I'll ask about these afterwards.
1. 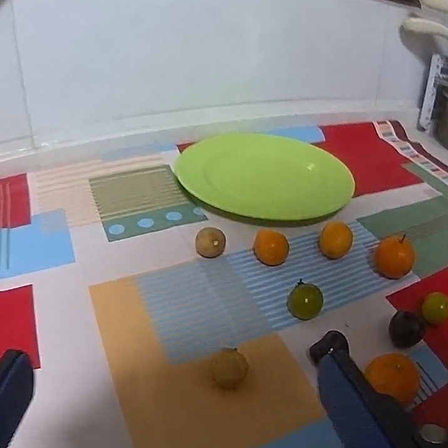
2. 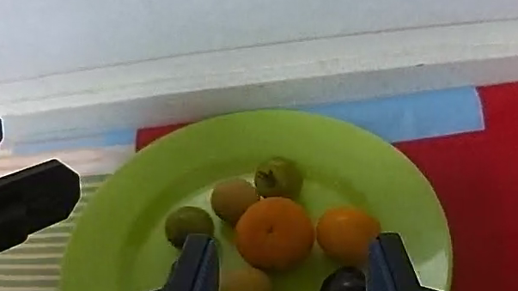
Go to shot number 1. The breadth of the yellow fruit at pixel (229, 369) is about 3 centimetres.
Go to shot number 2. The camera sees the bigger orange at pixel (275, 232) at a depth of 27 centimetres.
